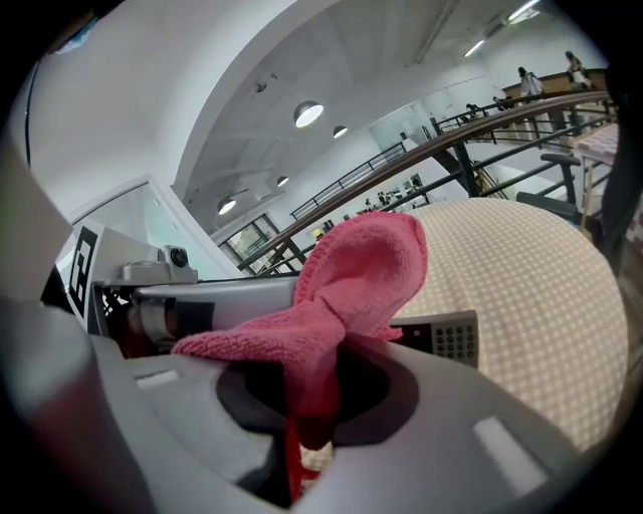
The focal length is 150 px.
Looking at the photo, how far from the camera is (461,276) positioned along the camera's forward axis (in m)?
0.271

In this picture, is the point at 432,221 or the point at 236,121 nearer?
the point at 432,221

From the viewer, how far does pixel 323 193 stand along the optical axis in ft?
19.918

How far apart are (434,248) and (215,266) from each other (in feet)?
5.648

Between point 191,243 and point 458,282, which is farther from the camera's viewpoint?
point 191,243

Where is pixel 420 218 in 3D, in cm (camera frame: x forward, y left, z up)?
(56.5, -40.2, 14.5)

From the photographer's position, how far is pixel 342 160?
17.307 feet

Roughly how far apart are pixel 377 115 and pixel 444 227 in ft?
20.574

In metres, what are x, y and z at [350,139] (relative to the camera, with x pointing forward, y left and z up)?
(4.807, -0.954, 4.228)

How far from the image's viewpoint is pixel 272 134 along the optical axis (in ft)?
11.792

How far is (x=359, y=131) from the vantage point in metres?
4.610

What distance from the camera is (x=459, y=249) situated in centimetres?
32.4

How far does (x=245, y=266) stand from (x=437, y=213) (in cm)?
165.7

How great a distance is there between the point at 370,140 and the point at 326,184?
7.955 ft

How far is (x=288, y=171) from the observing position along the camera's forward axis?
5541 mm

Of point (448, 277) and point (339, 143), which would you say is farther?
point (339, 143)

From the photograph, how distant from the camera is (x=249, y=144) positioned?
331.8 centimetres
